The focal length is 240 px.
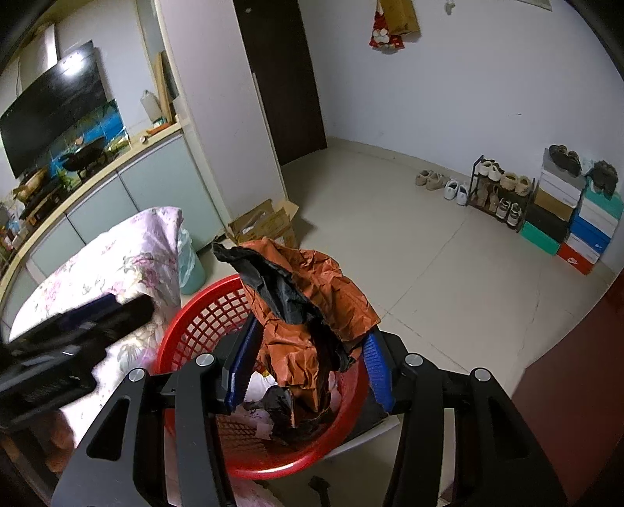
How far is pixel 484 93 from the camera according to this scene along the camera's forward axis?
2.893ft

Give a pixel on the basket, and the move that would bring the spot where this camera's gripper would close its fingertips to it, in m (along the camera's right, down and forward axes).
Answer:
[195,323], offset (-0.131, 0.040, 0.114)

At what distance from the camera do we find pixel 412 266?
1043 millimetres

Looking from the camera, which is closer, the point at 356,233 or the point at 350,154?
the point at 356,233

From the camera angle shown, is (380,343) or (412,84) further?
(412,84)

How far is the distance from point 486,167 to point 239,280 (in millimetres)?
1441

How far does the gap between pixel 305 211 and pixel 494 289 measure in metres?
1.161

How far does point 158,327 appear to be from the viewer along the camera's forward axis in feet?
0.753

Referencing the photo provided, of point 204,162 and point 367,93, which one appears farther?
point 367,93

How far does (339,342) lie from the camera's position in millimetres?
98

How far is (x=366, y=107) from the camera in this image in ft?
5.487

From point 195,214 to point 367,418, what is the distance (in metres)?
1.273

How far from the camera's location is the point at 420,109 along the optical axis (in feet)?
4.371

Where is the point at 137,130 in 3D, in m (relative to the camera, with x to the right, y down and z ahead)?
(-1.155, -0.839, 1.126)

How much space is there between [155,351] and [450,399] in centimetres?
25.8

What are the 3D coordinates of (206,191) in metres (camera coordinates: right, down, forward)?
(-0.569, -0.355, 1.198)

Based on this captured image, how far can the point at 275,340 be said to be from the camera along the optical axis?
91 millimetres

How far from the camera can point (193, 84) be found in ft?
2.170
